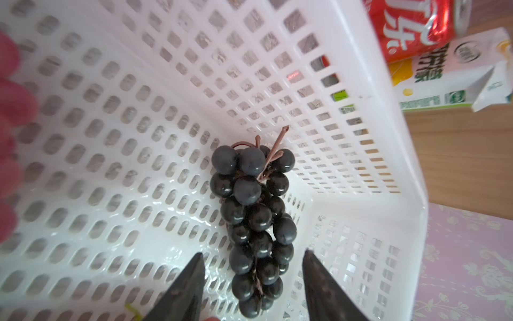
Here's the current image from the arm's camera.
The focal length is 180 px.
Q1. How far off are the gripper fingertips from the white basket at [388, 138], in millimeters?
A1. My estimate: 99mm.

